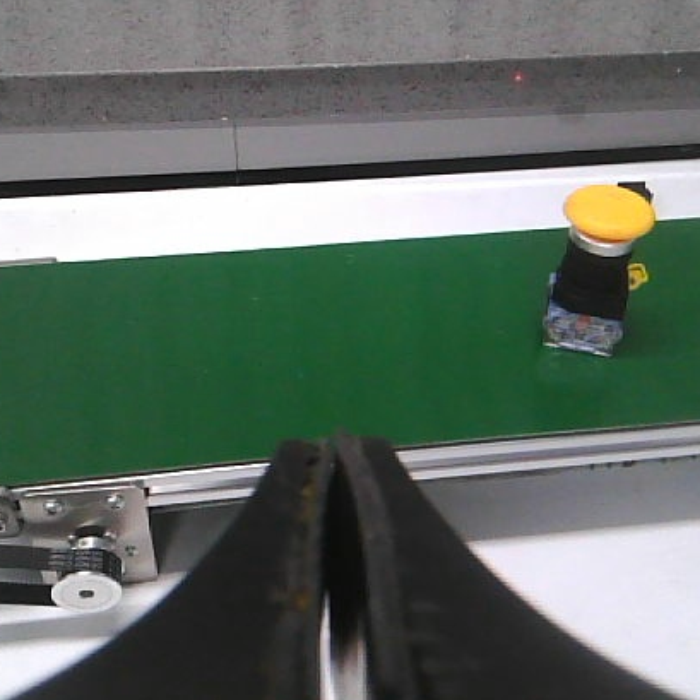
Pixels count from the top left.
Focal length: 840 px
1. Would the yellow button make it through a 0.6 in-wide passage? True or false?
false
